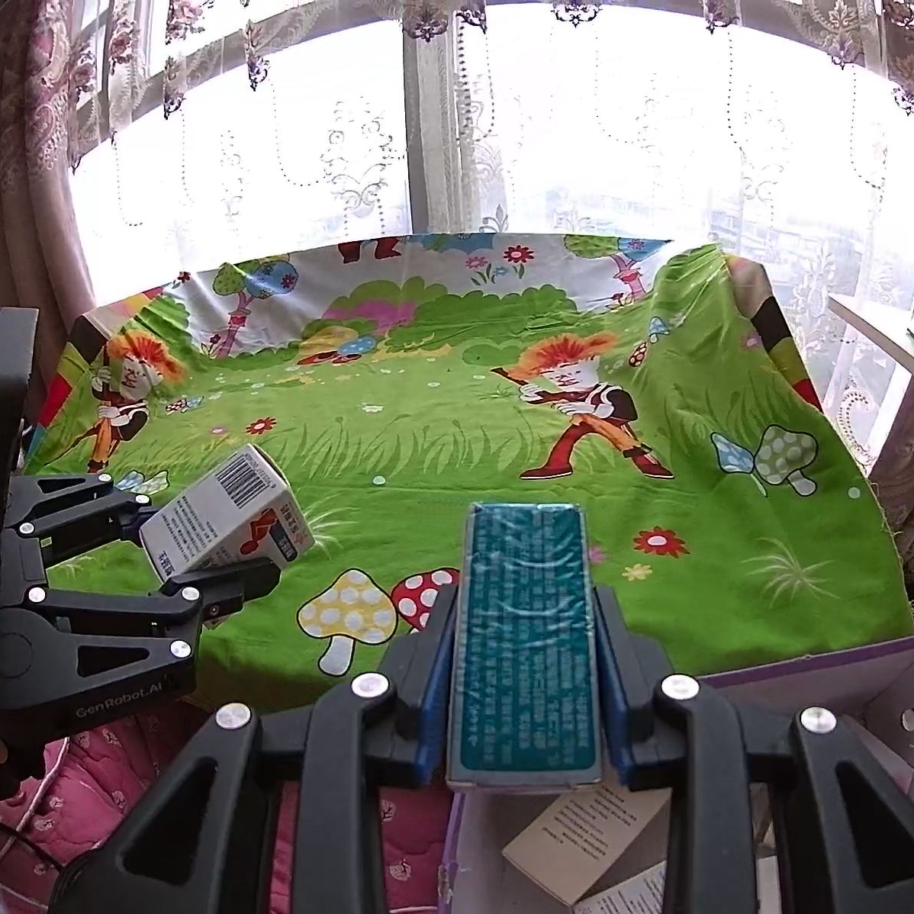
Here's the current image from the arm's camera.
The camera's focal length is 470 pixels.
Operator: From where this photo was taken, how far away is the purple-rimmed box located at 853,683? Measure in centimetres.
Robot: It's 23.4 cm away.
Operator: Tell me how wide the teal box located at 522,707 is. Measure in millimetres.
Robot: It's about 28 mm across.
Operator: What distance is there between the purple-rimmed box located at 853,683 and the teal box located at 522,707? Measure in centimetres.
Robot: Best guess: 28.2 cm.
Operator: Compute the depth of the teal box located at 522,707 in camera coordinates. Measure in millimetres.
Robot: Around 82 mm.
